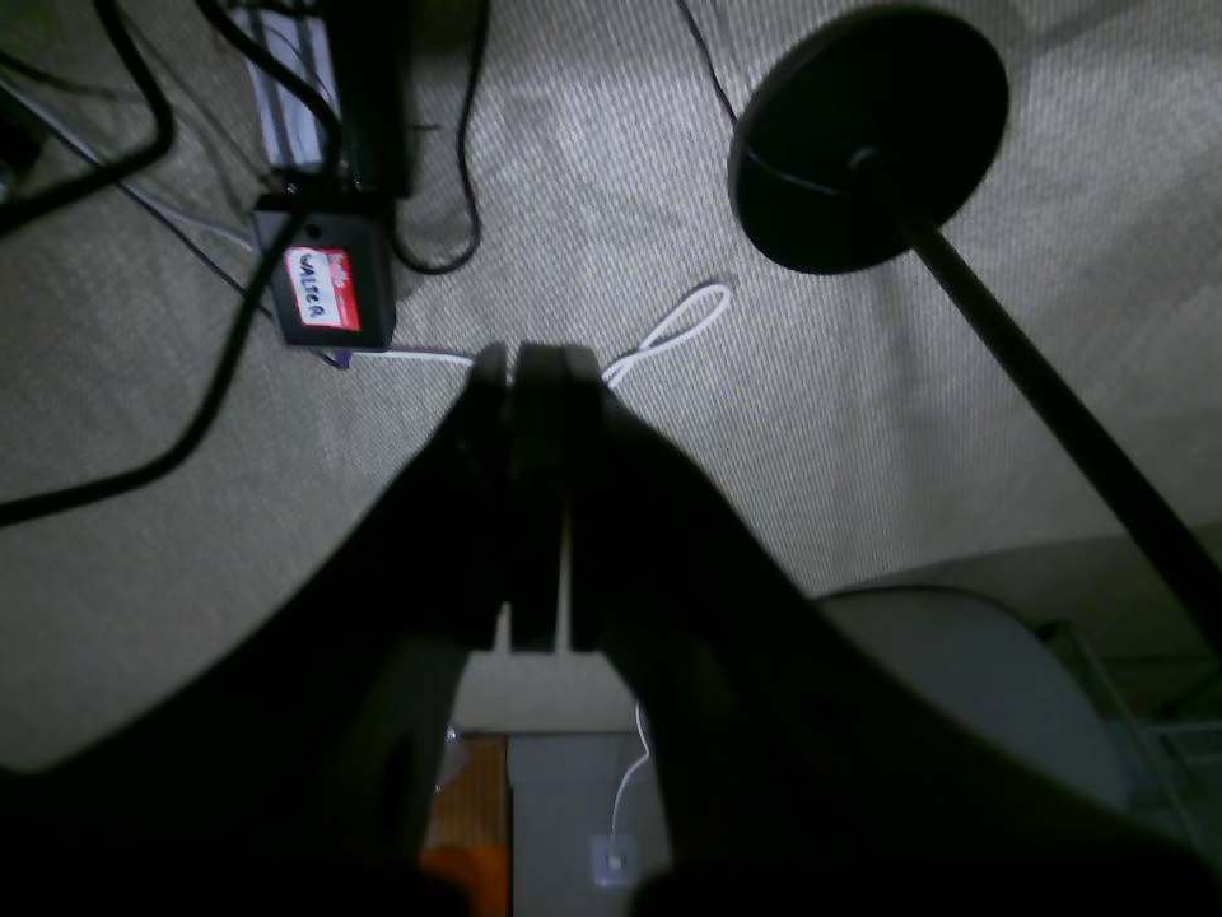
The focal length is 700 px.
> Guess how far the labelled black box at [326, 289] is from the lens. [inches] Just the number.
23.1
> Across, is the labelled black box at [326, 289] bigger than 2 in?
yes
